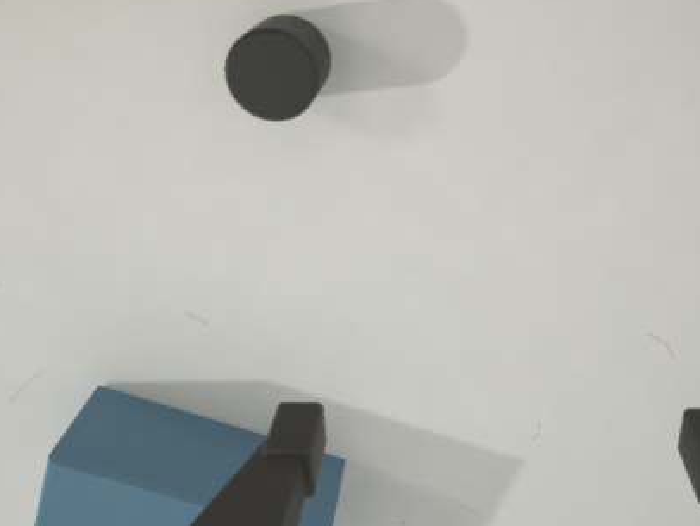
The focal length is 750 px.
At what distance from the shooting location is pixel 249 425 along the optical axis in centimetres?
27.0

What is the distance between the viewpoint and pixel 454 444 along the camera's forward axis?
263 mm

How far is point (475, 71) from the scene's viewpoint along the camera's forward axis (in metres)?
0.202

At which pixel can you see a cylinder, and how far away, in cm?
(278, 68), 18.7 cm

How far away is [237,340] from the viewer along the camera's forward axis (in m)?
0.254

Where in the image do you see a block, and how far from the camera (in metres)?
[156, 490], 0.239 metres

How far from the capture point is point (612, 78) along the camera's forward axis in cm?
19.7
